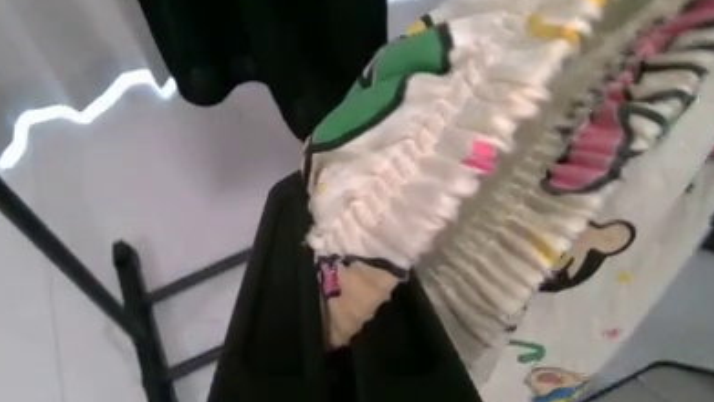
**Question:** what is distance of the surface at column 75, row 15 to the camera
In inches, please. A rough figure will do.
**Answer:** 45in

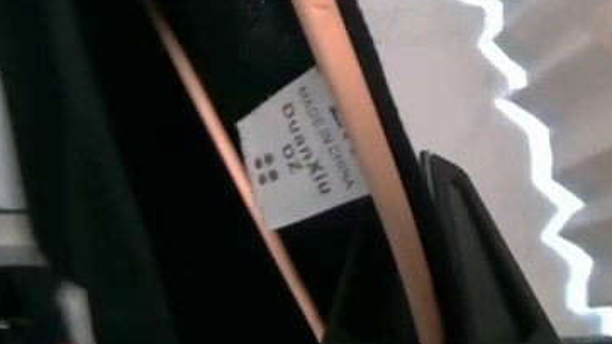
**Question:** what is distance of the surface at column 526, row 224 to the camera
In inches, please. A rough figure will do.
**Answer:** 54in

